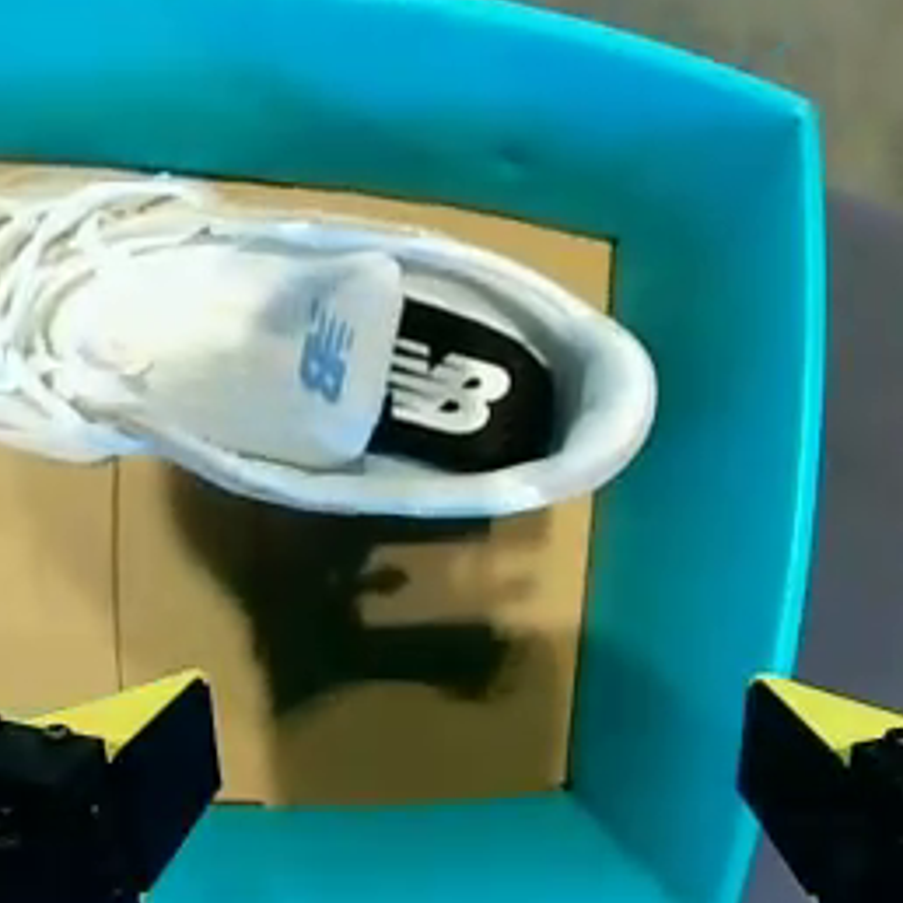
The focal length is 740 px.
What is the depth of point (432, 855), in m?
0.267
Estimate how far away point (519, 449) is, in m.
0.276
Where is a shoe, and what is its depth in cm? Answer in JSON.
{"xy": [344, 365], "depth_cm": 19.8}
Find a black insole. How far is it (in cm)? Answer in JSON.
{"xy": [470, 390], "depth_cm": 27.0}
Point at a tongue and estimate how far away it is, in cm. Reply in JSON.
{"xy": [243, 348], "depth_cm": 19.8}
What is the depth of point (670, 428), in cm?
28.0
